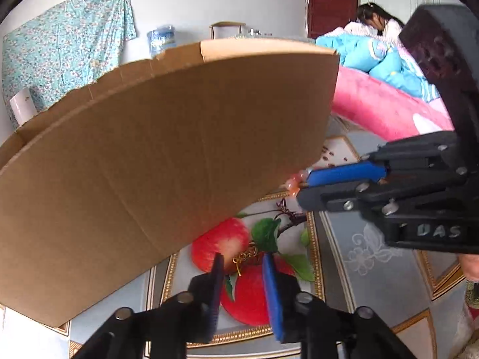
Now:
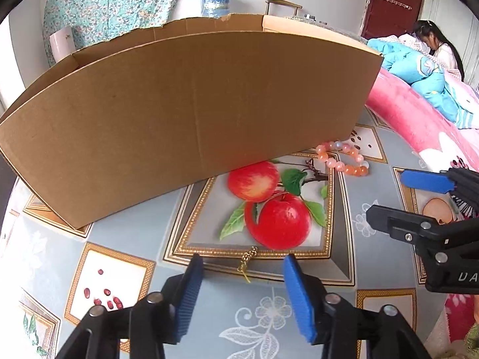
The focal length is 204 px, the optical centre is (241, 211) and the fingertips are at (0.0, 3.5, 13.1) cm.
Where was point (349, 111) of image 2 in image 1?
[315, 126]
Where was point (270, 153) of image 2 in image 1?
[235, 207]
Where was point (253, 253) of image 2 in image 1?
[237, 336]
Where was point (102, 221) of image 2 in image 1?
[78, 318]
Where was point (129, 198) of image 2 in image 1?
[98, 291]
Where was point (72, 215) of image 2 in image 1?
[49, 314]
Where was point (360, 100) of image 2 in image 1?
[324, 110]
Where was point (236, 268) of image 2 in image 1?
[222, 354]
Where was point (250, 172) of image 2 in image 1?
[215, 237]
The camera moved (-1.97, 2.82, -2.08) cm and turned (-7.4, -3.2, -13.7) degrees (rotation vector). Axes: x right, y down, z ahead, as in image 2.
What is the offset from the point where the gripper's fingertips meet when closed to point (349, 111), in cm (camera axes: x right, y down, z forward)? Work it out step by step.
In image 1: (315, 126)
Lens distortion: too large to triangulate
Depth by eye ~ 15.7 cm
Right of the camera ~ 10.4 cm
Down from the camera ~ -9.5 cm
Offset = (right, down, depth) - fingertips = (10.4, -9.5, 15.7) - (0.0, 3.5, 13.1) = (10.4, -13.0, 2.6) cm
Between the fingers? no
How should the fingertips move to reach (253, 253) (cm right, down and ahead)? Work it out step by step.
In image 1: (237, 336)
Lens distortion: too large to triangulate
Depth by eye ~ 13.0 cm
Right of the camera = (x - centre x) * depth / focal length = (253 - 241) * 13.0 / 204 = 0.8 cm
Down from the camera = (y - centre y) * depth / focal length = (253 - 211) * 13.0 / 204 = 2.7 cm
Offset = (right, down, depth) - fingertips = (0.8, 2.7, 13.0) - (0.0, 3.5, 13.1) = (0.8, -0.8, -0.1) cm
Between the fingers? yes
